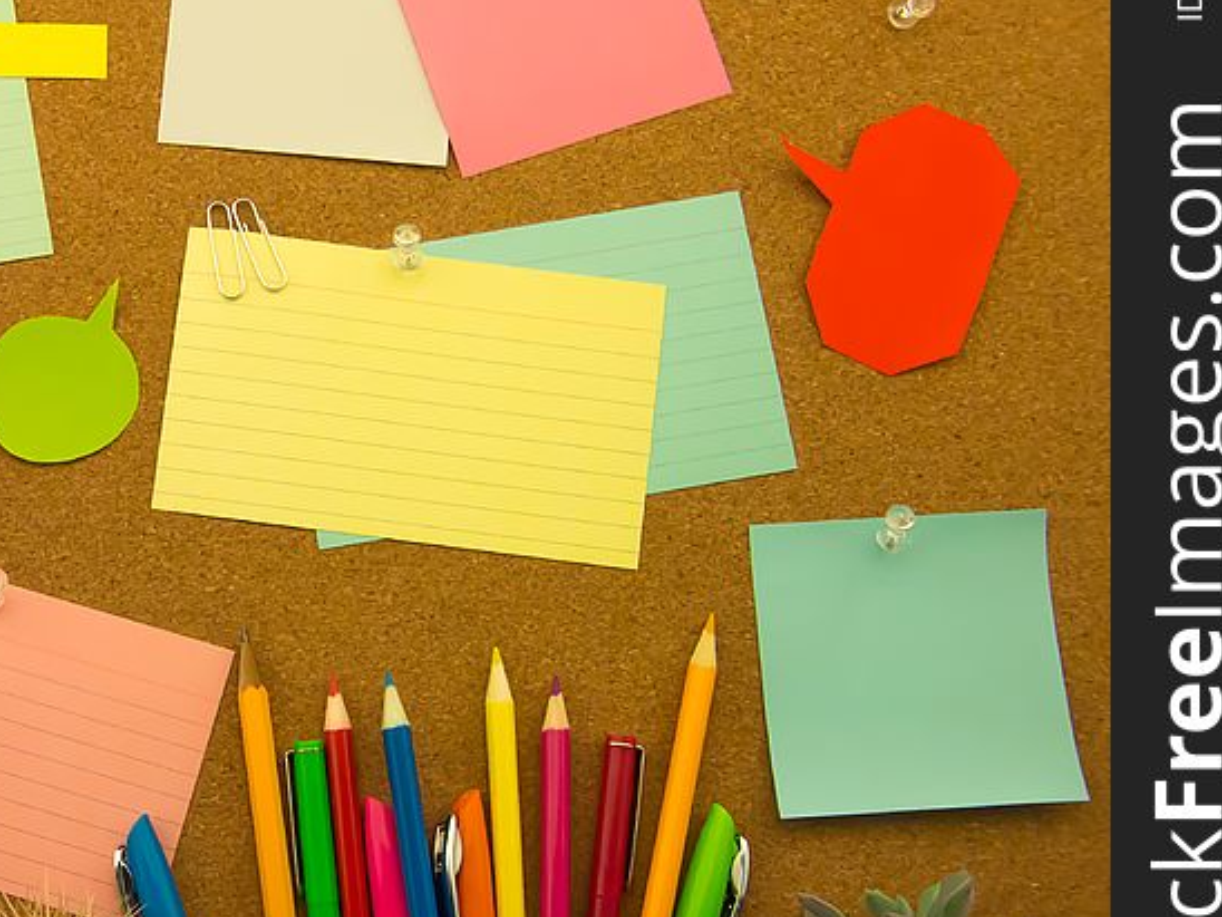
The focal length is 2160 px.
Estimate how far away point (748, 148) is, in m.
0.573
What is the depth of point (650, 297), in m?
0.567
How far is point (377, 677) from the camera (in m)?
0.559
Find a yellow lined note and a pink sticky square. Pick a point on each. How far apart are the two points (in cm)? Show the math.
Yellow lined note: pixel (413, 402), depth: about 56.2 cm
Pink sticky square: pixel (549, 7), depth: about 57.4 cm
Gap across the image: about 11.2 cm
Depth gap = 57.4 - 56.2 = 1.2 cm
Total distance = sqrt(gap across the image^2 + depth gap^2) = sqrt(11.2^2 + 1.2^2) = 11.3 cm
